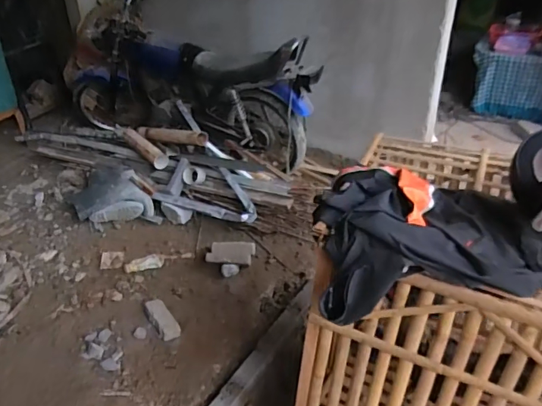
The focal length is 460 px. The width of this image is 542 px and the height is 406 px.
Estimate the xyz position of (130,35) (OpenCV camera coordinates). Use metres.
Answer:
(-0.777, -0.921, 2.537)

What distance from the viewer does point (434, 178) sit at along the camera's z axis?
1575 millimetres

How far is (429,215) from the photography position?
44.38 inches

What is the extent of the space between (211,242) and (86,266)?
0.59 m

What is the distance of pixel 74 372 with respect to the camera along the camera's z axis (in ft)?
5.39

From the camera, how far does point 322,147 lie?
2.81m

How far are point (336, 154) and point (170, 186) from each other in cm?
100.7

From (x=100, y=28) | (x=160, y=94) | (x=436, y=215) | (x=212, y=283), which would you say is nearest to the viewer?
(x=436, y=215)

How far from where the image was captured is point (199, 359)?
1.69m

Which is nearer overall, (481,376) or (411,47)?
(481,376)

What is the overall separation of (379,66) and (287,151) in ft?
2.08

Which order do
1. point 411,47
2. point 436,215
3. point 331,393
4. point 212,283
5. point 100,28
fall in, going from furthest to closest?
point 100,28 → point 411,47 → point 212,283 → point 331,393 → point 436,215

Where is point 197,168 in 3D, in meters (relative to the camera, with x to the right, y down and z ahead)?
(-0.401, -0.185, 2.487)

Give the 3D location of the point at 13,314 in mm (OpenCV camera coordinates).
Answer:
(-1067, 460, 1853)

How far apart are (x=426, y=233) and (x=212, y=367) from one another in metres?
1.00

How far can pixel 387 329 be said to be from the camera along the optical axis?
1104 millimetres

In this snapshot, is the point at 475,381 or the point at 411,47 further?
the point at 411,47

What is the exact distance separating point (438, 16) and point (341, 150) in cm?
83.1

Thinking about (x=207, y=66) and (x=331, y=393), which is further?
(x=207, y=66)

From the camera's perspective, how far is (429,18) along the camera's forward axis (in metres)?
2.21

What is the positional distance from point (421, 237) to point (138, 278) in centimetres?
140.5

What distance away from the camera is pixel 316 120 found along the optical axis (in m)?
2.74

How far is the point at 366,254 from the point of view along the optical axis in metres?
1.01
